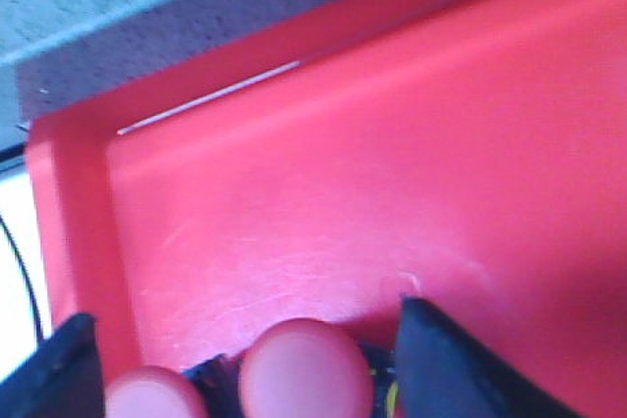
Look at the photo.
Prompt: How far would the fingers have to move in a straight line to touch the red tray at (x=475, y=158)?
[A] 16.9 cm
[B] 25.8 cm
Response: A

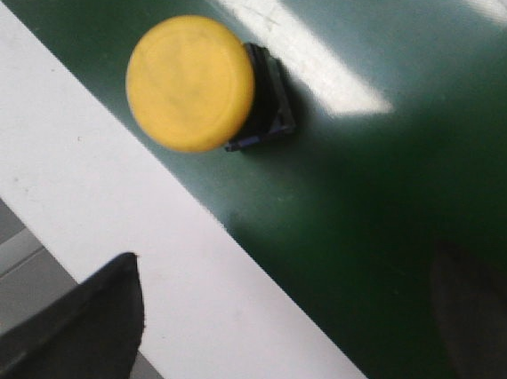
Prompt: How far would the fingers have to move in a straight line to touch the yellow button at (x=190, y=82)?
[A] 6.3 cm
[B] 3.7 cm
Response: A

